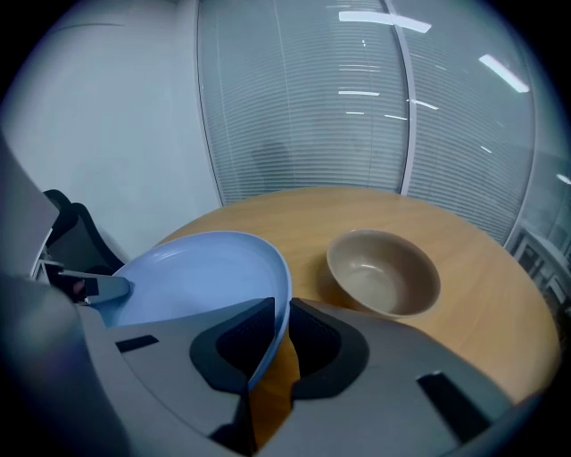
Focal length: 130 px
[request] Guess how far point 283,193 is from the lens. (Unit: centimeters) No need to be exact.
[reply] Around 48 centimeters.
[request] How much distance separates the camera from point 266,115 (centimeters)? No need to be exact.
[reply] Close to 53 centimeters.
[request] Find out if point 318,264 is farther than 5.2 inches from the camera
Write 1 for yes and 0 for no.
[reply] 1
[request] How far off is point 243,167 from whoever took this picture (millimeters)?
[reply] It's roughly 707 millimeters from the lens.
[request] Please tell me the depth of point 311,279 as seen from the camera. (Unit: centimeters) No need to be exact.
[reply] Its depth is about 16 centimeters.
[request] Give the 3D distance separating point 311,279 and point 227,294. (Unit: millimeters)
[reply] Around 107 millimeters.
